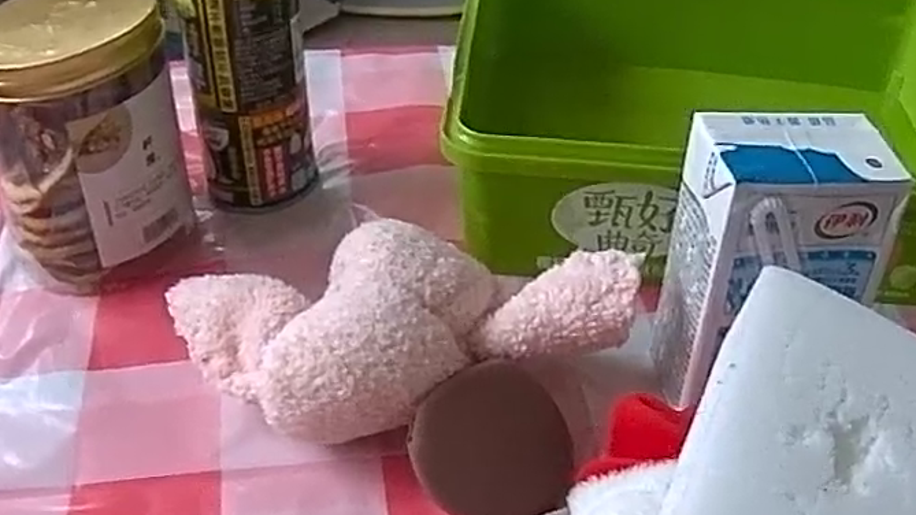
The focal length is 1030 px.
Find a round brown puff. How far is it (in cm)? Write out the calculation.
Pixel: (490, 444)
Endpoints: (419, 479), (563, 416)
Size in pixels = sqrt((563 - 419)^2 + (479 - 416)^2) = 157 px
Physical size ≈ 5.2 cm
Depth = focal length * physical size / size in pixels = 1030 * 5.2 / 157 = 34.1 cm
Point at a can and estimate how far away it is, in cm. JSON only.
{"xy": [241, 54], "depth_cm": 39.2}
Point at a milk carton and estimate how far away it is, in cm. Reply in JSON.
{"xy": [786, 225], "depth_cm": 29.9}
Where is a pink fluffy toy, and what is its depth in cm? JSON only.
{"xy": [360, 321], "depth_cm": 31.7}
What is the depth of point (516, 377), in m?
0.332
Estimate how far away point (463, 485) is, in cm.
31.9
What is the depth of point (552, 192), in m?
0.382
